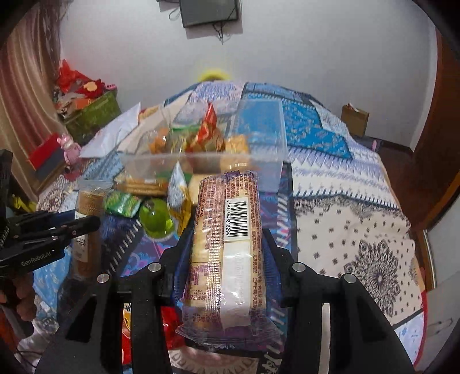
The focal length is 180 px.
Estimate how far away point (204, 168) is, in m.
0.235
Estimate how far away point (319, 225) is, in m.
0.185
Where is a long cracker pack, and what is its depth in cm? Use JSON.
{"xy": [227, 230], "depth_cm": 10.2}
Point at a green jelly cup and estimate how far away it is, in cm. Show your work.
Position in the image: (156, 218)
Edges: (148, 199), (163, 240)
Apparent size = √((163 − 148)² + (240 − 199)²) = 44 px
Physical size ≈ 5.6 cm
Depth = focal length × physical size / apparent size = 180 × 5.6 / 44 = 22.9 cm
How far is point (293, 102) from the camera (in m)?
0.454
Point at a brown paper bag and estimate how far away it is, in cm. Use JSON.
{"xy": [355, 118], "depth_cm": 89.3}
